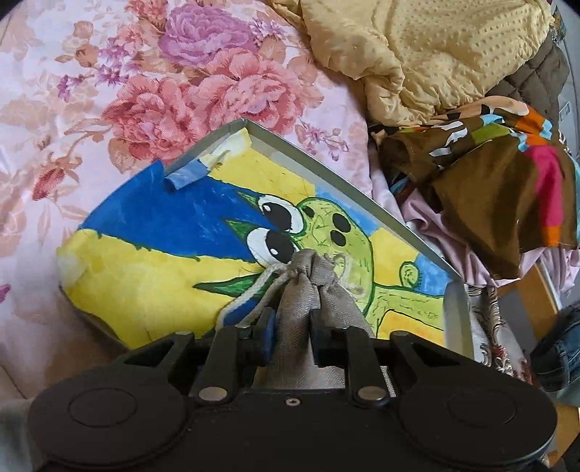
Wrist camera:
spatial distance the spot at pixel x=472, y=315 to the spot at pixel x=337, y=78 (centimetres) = 42.2
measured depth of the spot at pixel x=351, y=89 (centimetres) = 40.1
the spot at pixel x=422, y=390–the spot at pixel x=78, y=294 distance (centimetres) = 14.5
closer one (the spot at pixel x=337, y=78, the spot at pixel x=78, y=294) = spot at pixel x=78, y=294
